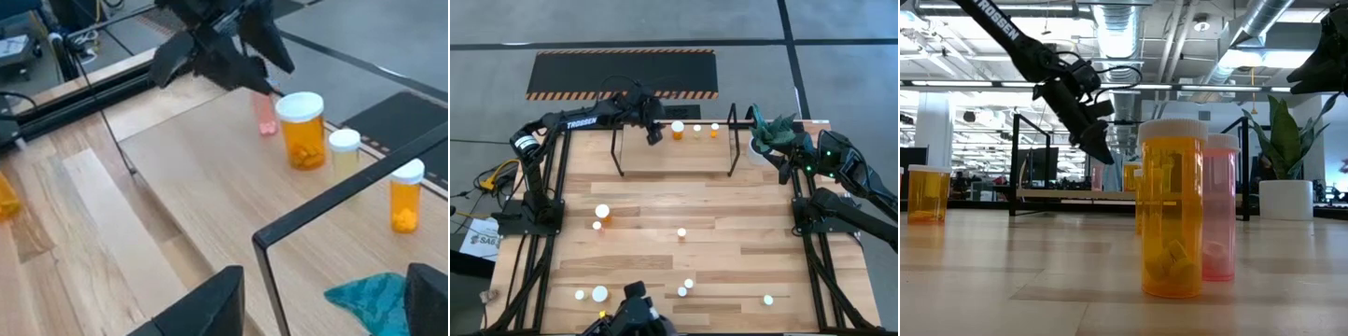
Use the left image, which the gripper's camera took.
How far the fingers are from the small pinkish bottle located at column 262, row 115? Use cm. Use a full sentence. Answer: The small pinkish bottle located at column 262, row 115 sits 41.1 cm from the gripper's fingertips.
